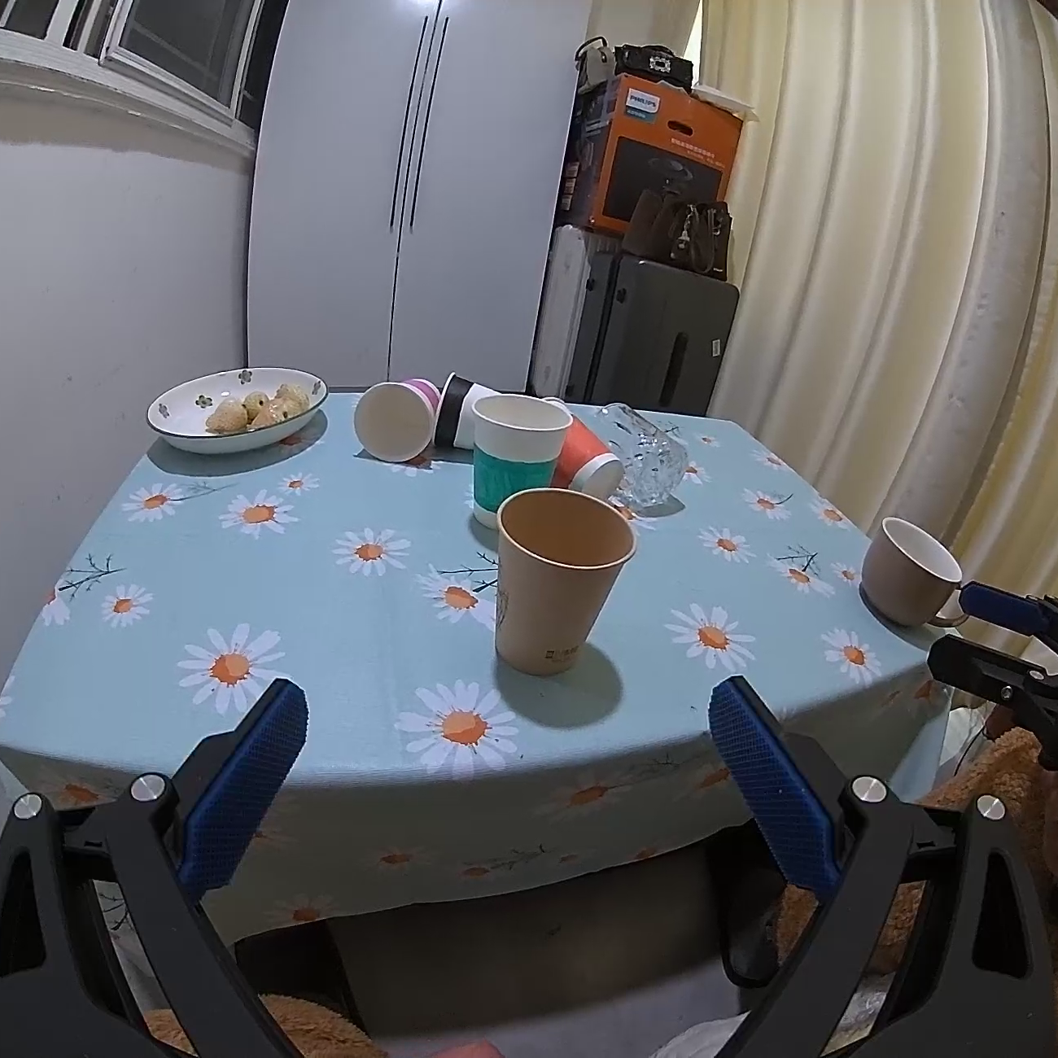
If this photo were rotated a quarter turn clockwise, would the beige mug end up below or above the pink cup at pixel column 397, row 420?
below
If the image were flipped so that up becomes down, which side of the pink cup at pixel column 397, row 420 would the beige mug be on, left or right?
right
